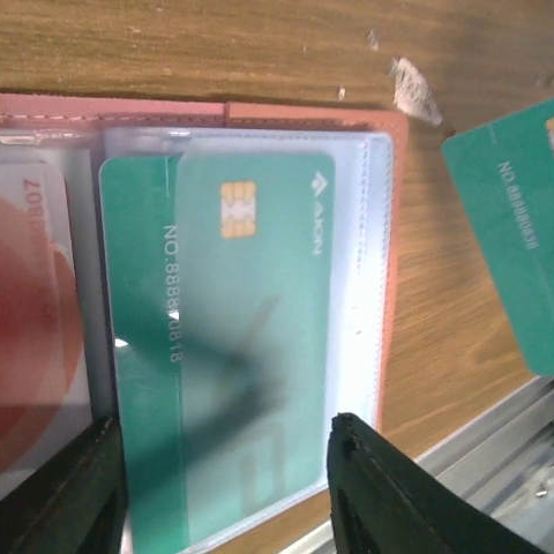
Determine whether the teal-green credit card at 521,167 is positioned to the right of the gripper in the frame.
=> Yes
Estimate how far from the lens the teal-green credit card at 521,167 is. Roughly is fine. Tell me briefly.
=> It's roughly 12 cm from the lens.
